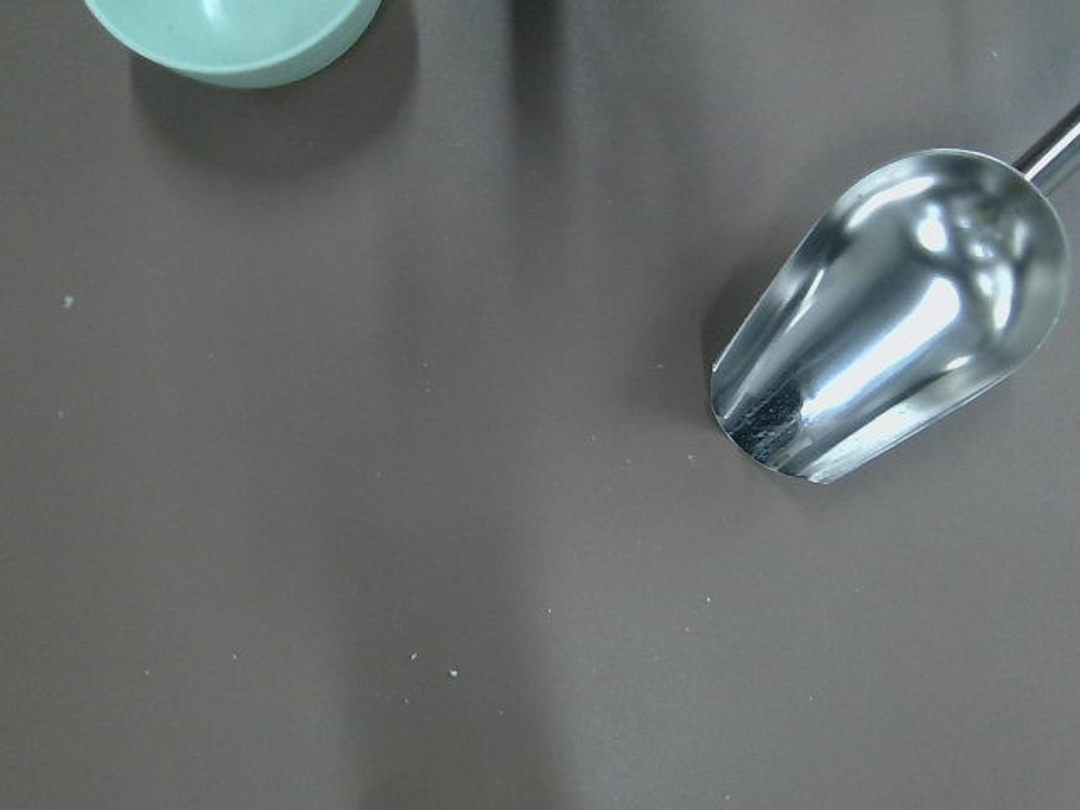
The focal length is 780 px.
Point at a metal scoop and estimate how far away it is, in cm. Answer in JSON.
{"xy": [923, 287], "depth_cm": 32.1}
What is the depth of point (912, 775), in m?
0.337
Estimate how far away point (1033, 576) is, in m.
0.338
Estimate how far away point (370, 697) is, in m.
0.350
